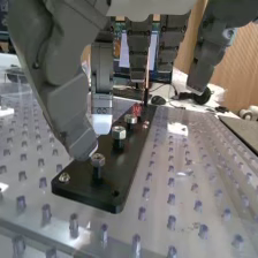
- Work out how far the point at (13,166) is from the camera's viewpoint.
(A) 10.2 centimetres
(B) 16.9 centimetres
(C) 28.1 centimetres
- (B)
- Camera-to-black plate @ (110,197) range?
(A) 6.4 centimetres
(B) 13.3 centimetres
- (B)
- Which one's nearer, the point at (91,231) or the smaller nut @ (98,160)?
(A) the point at (91,231)
(B) the smaller nut @ (98,160)
- (A)
- Distance of the point at (167,90) from the lens?
(A) 30.0 centimetres
(B) 58.5 centimetres
(C) 222.1 centimetres
(D) 114.0 centimetres
- (D)
- whats closer to the camera the point at (200,98) or the point at (137,248)
(A) the point at (137,248)
(B) the point at (200,98)
- (A)
- How far into the scene is the point at (34,221), counting from the camera?
(A) 11.5 centimetres
(B) 6.1 centimetres
(C) 1.7 centimetres
(D) 3.3 centimetres
- (A)
- Please verify whether the lens is less than 20 centimetres from the point at (15,220).
(A) Yes
(B) No
- (A)
- Distance of the point at (137,248) relative to the smaller nut @ (98,160)?
(A) 0.9 centimetres
(B) 1.8 centimetres
(C) 6.8 centimetres
(D) 3.5 centimetres
- (C)
